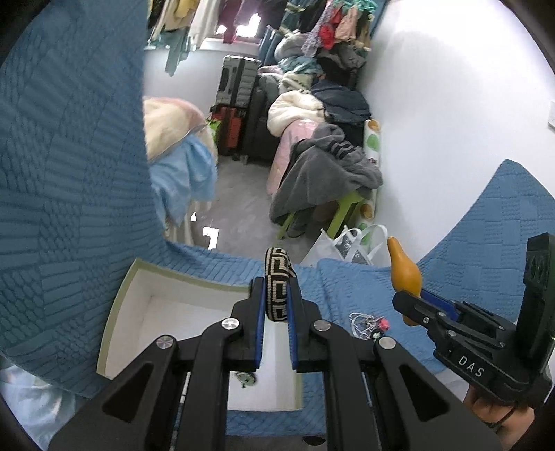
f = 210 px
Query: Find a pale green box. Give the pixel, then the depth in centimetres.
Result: I don't see the pale green box anywhere in the frame.
